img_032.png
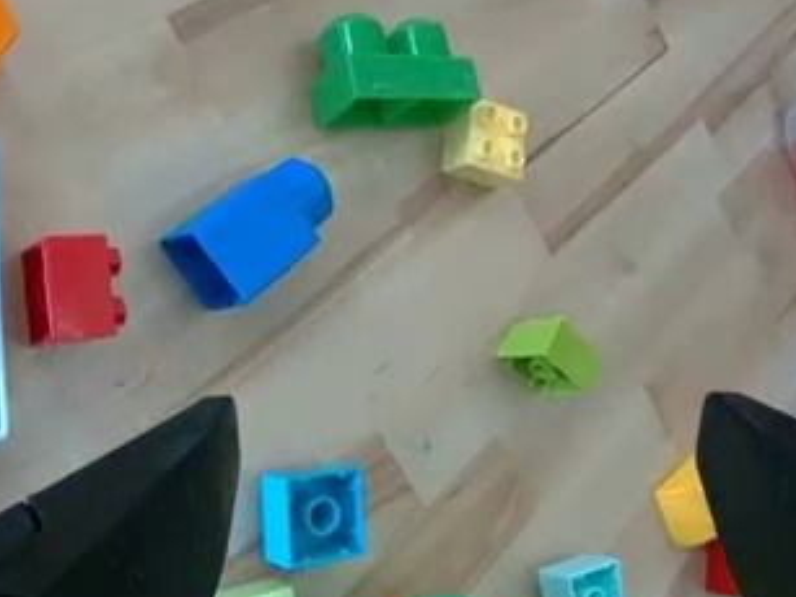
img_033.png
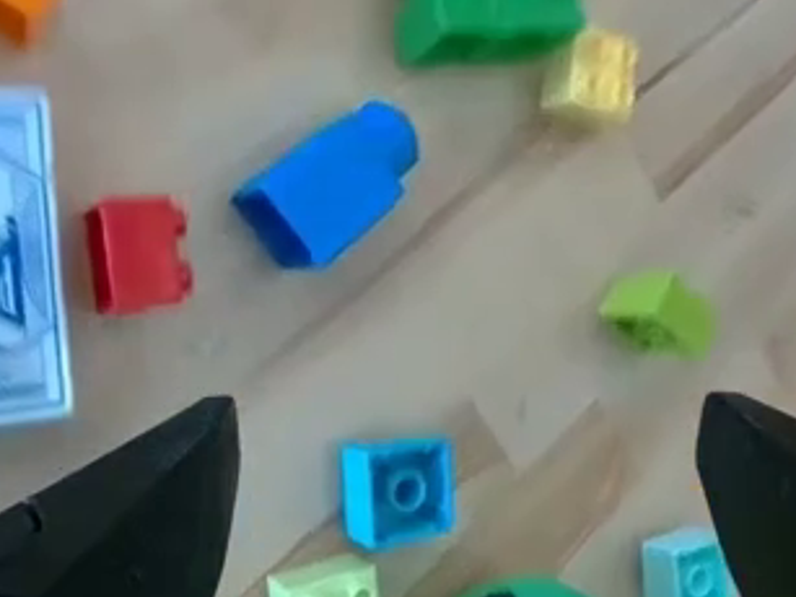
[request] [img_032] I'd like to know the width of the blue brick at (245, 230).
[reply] 3.4 cm
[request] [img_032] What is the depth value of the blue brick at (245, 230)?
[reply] 28.5 cm
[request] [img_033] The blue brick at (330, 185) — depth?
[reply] 26.0 cm
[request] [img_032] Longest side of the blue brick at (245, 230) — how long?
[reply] 6.1 cm
